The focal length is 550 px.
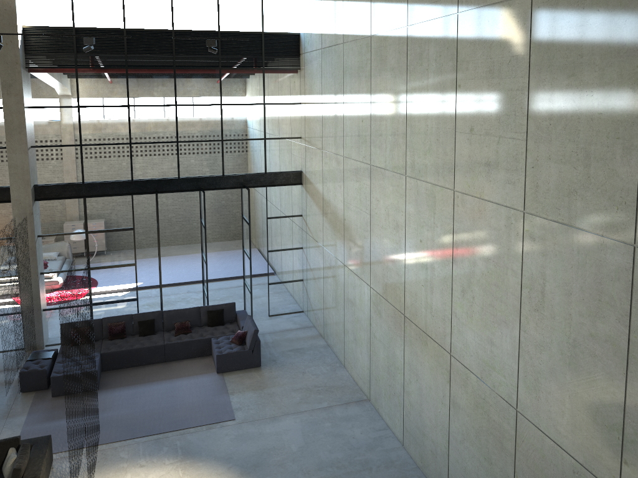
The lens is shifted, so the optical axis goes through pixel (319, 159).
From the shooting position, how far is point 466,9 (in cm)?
676

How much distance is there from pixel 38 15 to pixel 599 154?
1168 centimetres

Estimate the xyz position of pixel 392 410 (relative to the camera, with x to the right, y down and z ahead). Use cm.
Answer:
(127, 433, 942)

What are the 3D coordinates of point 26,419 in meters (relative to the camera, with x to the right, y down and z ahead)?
(-5.31, 4.74, 9.92)

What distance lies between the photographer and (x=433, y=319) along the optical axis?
7.91 metres

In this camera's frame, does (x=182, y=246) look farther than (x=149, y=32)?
Yes

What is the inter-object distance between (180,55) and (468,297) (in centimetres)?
905

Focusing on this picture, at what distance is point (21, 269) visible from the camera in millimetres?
12297

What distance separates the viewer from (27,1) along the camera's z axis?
1195 cm

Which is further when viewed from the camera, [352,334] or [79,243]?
[79,243]

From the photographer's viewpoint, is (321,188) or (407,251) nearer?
(407,251)

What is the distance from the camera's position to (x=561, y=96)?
17.3 ft

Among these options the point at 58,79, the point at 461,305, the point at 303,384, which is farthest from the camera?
the point at 58,79

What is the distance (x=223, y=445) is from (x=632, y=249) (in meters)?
7.43

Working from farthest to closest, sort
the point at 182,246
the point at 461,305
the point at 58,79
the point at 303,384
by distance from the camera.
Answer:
the point at 182,246, the point at 58,79, the point at 303,384, the point at 461,305

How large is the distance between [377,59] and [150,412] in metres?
7.65

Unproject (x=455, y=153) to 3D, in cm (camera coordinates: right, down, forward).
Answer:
(179, -8, 714)

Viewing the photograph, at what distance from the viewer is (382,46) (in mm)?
9146

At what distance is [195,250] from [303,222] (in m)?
7.78

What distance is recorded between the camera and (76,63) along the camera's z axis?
1237 centimetres

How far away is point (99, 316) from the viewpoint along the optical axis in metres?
13.2

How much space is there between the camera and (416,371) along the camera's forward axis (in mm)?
8499

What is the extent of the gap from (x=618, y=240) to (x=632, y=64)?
1503mm
